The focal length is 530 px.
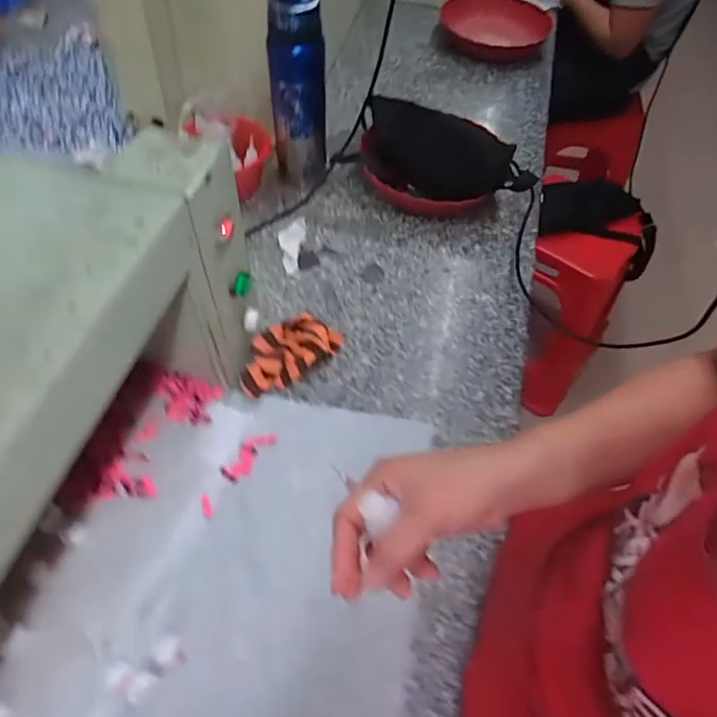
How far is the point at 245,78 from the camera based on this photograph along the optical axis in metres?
0.857

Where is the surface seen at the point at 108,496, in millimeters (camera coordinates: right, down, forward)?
(-263, 145, 556)

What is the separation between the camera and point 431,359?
704 millimetres

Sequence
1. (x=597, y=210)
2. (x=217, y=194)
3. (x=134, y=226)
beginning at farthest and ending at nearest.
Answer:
(x=597, y=210), (x=217, y=194), (x=134, y=226)

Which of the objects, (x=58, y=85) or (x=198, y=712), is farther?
(x=58, y=85)

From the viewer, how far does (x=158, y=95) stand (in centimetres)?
83.8

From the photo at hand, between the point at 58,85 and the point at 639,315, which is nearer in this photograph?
the point at 58,85

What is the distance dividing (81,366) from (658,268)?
1565 millimetres

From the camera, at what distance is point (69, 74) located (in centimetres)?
103.1

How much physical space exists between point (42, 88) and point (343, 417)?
2.965ft

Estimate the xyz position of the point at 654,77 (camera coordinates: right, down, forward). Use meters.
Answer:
(0.783, -0.742, 1.398)

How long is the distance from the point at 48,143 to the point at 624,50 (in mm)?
1345

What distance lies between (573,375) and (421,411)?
2.963 feet

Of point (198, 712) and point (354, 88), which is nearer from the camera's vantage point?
point (198, 712)

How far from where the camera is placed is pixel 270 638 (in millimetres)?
513

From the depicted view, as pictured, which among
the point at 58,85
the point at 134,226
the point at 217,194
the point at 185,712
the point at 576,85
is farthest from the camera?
the point at 576,85

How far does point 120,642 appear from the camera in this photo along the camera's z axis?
1.600 ft

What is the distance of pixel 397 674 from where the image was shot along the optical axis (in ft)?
1.637

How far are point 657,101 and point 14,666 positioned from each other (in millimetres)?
1773

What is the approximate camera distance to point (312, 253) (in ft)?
2.635

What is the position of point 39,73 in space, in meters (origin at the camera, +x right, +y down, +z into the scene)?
(-0.611, -0.546, 1.014)

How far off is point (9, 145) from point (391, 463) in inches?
36.57

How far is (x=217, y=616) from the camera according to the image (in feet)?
1.695
